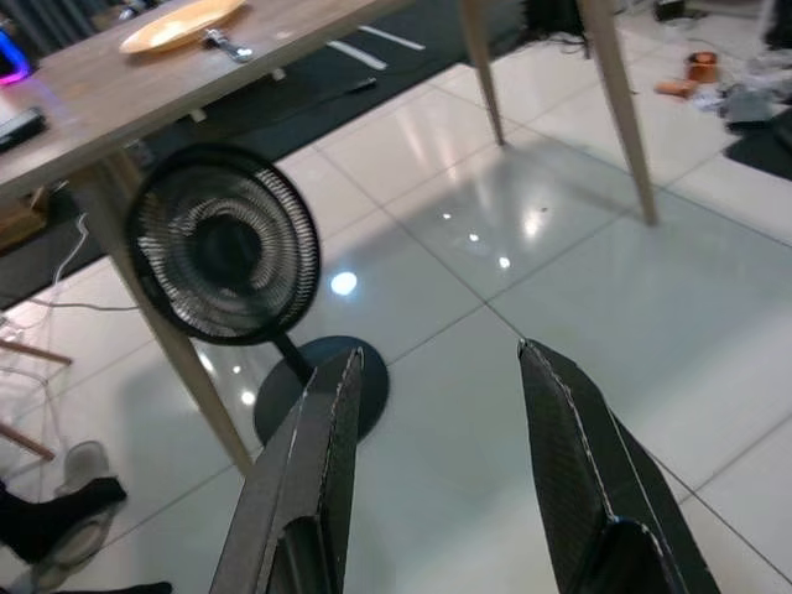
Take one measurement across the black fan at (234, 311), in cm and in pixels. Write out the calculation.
Physical span ≈ 23.3 cm
Edges: (189, 334), (319, 270)
Span in the image = √((319 - 189)² + (334 - 270)²) = 145 px
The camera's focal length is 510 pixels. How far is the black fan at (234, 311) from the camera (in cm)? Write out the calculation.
Depth = focal length · physical span / span in the image = 510 · 23.3 / 145 = 82.0 cm
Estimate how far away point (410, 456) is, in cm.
94.4
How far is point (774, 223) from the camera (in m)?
1.067
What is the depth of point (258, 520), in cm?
6.6
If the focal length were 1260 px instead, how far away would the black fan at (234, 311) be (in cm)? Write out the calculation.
Depth = focal length · physical span / span in the image = 1260 · 23.3 / 145 = 202.5 cm
